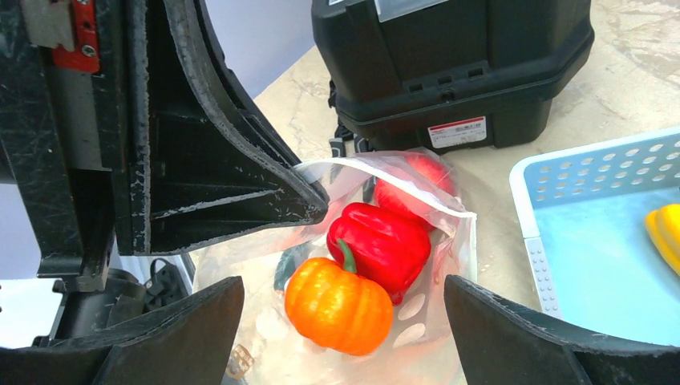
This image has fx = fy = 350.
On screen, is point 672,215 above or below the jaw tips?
Above.
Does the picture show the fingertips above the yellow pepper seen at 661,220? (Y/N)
N.
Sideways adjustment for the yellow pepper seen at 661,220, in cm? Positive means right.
23.0
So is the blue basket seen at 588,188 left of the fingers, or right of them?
right
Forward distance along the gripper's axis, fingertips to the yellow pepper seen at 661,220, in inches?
3.3
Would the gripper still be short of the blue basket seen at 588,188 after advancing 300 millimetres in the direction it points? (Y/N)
N.
